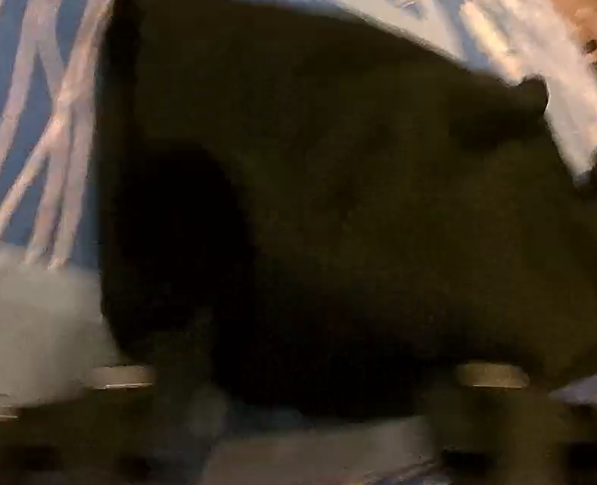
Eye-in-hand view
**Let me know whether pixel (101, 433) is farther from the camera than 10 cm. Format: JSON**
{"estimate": false}

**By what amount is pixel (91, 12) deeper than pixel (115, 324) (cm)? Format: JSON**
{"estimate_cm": 2.8}

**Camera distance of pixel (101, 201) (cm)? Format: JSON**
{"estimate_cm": 13.1}

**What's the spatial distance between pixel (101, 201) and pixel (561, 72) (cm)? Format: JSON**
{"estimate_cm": 86.6}

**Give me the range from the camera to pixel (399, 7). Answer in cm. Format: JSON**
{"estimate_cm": 33.4}

